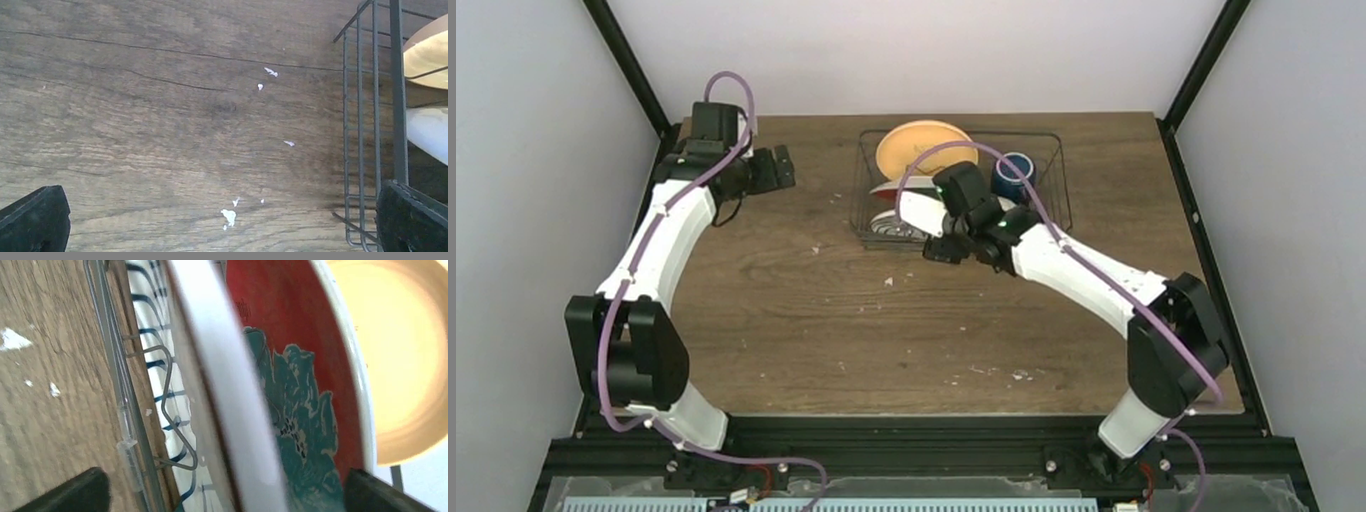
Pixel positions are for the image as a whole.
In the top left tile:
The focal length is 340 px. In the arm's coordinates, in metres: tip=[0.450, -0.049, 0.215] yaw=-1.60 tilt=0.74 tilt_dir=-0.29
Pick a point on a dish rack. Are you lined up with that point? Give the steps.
Dish rack: at (394, 89)
Spot straight below the gripper: (168, 187)
Gap right in the picture ~ 0.143 m
Gap up in the picture ~ 0.065 m
Picture right, in the arm's axes = (cos(yaw), sin(yaw)) = (cos(-1.60), sin(-1.60)) = (-0.029, -1.000)
Picture up, in the arm's axes = (-sin(yaw), cos(yaw)) = (1.000, -0.029)
Move = gap right * picture right + gap up * picture up = 0.143 * (-0.029, -1.000) + 0.065 * (1.000, -0.029) = (0.061, -0.145) m
New position = tip + move = (0.450, -0.049) + (0.061, -0.145) = (0.511, -0.194) m
Distance to move = sqrt(0.061**2 + (-0.145)**2) = 0.157 m
Lined up (within 0.02 m)? 0.157 >= 0.02, so no
